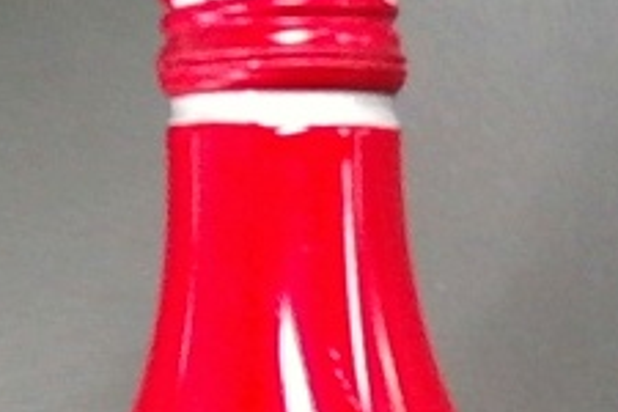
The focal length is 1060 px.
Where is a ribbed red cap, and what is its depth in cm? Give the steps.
Position in the image: (276, 4)
Endpoints: (165, 8), (396, 5)
Size in pixels = √((396 - 165)² + (8 - 5)²) = 231 px
True size ≈ 2.2 cm
Distance from the camera = focal length · true size / size in pixels = 1060 · 2.2 / 231 = 10.1 cm
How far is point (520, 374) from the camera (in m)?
0.274
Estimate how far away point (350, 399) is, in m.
0.099
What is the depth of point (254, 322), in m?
0.098
